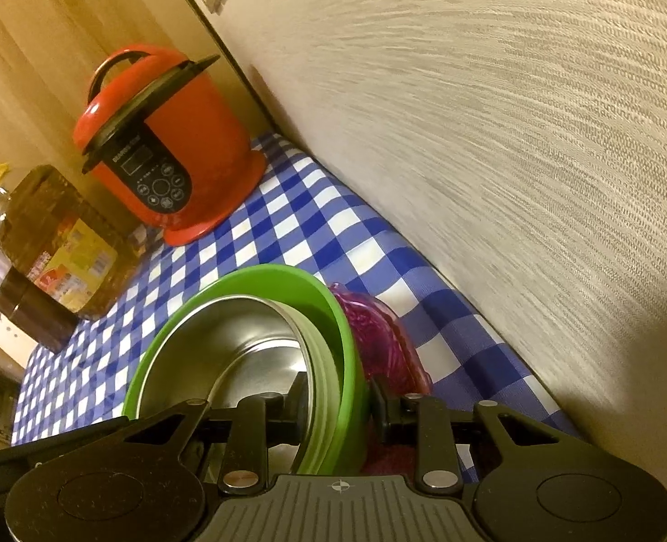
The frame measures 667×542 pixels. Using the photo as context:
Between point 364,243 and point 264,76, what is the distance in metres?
0.284

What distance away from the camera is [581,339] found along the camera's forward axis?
105 millimetres

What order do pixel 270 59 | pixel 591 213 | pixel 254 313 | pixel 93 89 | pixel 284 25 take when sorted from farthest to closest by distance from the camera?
pixel 93 89
pixel 270 59
pixel 284 25
pixel 254 313
pixel 591 213

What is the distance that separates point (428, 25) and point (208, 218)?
41.3 cm

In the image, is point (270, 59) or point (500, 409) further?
point (270, 59)

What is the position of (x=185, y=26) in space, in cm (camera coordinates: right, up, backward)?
(-25.7, 43.4, -43.7)

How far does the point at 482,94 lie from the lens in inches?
3.35

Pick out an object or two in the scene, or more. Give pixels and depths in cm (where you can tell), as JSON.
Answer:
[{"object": "purple patterned dish", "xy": [377, 331], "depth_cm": 16.4}, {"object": "red pressure cooker", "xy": [163, 144], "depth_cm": 34.8}, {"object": "steel bowl", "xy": [232, 331], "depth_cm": 16.6}, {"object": "dark jar", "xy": [31, 312]}, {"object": "green bowl", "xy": [268, 274], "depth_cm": 15.9}, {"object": "large oil bottle", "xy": [54, 240], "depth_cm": 38.4}]

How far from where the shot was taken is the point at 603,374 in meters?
0.097

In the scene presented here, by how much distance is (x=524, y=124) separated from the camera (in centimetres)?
7.7

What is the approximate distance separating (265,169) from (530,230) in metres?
0.441

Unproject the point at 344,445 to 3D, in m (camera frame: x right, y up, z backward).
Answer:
(0.003, -0.052, -0.092)

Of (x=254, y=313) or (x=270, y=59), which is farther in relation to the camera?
(x=270, y=59)

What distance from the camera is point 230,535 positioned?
0.039 m

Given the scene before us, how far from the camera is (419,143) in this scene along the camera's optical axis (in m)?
0.149

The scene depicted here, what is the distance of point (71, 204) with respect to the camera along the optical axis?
0.411 metres

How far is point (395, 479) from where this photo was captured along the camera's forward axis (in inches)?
2.15

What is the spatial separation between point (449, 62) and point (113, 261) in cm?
55.4
